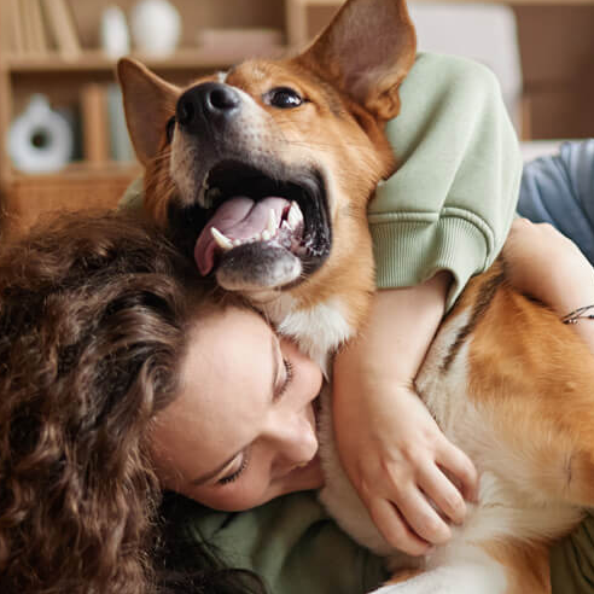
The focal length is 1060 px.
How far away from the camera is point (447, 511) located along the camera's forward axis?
1.22 metres

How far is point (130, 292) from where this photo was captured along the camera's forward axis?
116 centimetres

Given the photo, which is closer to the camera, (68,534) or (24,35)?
(68,534)

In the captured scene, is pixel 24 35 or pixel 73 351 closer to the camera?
pixel 73 351

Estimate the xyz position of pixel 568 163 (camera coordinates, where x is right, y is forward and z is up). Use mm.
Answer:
(485, 1917, 238)

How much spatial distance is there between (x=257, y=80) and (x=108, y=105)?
3.51 metres

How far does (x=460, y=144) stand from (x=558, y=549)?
524 millimetres

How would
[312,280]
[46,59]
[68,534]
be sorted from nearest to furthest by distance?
[68,534] < [312,280] < [46,59]

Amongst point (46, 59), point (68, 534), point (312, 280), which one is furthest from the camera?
point (46, 59)

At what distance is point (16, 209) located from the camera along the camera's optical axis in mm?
4574

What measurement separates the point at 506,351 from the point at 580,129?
4.35 metres

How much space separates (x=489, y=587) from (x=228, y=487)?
1.05ft

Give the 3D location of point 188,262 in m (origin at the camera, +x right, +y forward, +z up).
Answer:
(-0.13, 1.29, 0.04)

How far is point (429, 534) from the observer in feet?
4.01

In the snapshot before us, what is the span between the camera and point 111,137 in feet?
15.8

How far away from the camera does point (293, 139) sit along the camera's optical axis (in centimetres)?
134

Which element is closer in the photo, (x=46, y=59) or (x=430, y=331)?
(x=430, y=331)

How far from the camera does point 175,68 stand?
4920mm

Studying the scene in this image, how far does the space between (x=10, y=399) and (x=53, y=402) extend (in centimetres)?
4

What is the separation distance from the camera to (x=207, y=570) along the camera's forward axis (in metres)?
1.32

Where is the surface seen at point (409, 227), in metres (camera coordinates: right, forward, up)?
(0.14, 1.30, 0.08)

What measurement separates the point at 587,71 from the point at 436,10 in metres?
1.16

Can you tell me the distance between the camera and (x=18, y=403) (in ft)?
3.50
